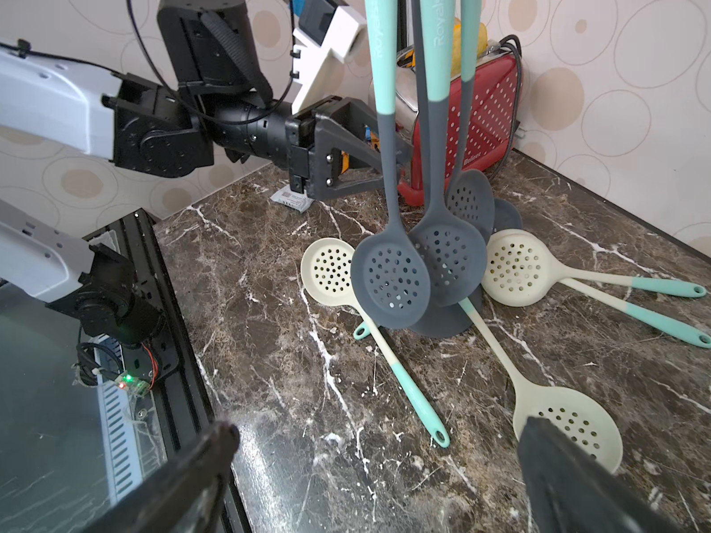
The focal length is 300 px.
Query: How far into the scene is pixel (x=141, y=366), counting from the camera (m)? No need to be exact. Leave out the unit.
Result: 0.47
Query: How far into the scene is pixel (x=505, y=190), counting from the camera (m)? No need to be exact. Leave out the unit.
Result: 0.56
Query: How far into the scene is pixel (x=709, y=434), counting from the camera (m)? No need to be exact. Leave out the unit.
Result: 0.31
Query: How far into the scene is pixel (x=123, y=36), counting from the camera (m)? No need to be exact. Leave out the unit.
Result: 0.53
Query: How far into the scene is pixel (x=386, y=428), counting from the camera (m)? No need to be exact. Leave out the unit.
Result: 0.37
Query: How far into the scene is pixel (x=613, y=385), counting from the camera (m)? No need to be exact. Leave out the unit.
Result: 0.35
